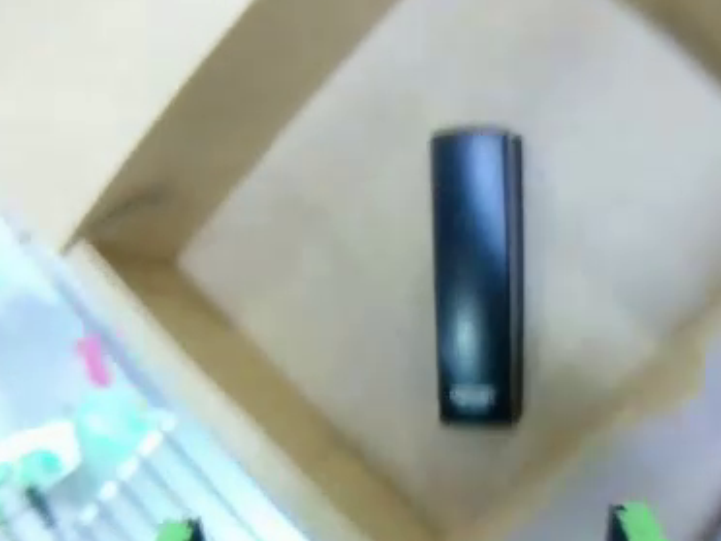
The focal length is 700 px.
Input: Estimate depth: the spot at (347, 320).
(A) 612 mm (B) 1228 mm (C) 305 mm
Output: C
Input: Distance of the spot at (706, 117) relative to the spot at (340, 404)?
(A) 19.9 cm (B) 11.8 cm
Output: A
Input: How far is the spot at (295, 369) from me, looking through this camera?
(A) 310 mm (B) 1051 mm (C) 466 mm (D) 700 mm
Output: A
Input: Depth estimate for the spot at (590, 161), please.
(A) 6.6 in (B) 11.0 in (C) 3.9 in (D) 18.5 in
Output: B
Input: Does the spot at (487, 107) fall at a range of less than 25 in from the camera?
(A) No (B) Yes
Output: B
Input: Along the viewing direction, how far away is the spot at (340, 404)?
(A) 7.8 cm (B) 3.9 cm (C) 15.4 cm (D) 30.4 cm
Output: D
